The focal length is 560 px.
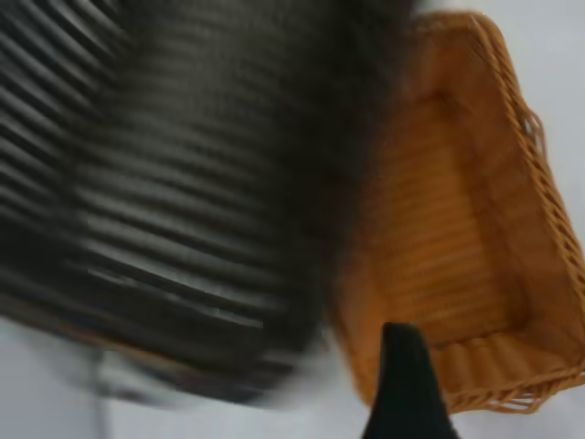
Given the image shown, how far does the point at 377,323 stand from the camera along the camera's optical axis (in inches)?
19.50

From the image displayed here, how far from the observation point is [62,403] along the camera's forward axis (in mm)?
510

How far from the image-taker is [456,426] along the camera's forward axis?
50.1 centimetres

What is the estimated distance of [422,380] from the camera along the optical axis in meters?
0.10

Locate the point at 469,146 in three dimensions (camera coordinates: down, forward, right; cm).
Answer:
(-7.3, 51.3, 15.5)

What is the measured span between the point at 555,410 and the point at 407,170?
0.24 m

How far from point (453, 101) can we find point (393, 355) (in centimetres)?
45.2

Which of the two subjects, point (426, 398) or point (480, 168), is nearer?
point (426, 398)

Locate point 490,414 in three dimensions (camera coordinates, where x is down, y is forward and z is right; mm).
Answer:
(165, 496, 168)

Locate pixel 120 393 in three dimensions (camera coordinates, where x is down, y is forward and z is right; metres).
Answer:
(0.162, 0.546, -0.172)

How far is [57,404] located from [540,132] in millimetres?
495

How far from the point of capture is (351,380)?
520 mm

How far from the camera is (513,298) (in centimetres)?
49.0

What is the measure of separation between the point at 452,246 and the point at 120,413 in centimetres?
35.2

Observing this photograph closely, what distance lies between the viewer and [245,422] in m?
0.53

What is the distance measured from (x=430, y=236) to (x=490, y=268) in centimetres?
5.8

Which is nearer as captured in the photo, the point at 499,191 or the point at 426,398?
the point at 426,398

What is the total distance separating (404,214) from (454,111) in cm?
10.6

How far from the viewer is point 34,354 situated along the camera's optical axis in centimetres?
48.4

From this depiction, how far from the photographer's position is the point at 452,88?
1.673ft

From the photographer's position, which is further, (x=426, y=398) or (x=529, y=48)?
(x=529, y=48)
